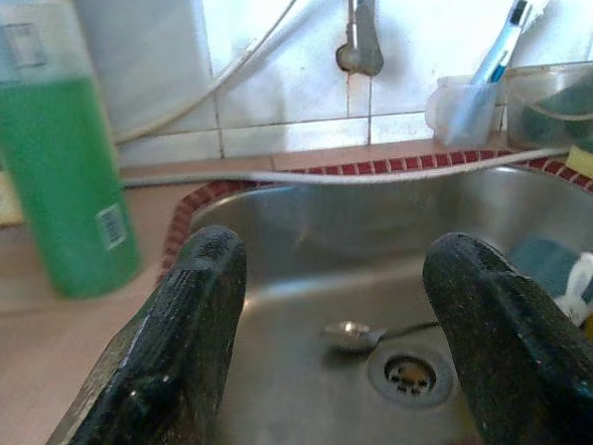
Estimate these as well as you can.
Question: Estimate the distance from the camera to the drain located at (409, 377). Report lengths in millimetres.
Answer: 411 millimetres

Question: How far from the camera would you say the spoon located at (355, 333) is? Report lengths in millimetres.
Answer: 436 millimetres

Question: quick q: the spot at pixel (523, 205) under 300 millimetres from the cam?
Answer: no

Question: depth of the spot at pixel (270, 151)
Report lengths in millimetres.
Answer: 513 millimetres

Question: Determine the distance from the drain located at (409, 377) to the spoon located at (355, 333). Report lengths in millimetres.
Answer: 68 millimetres

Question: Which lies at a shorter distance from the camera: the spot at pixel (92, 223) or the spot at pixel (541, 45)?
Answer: the spot at pixel (92, 223)

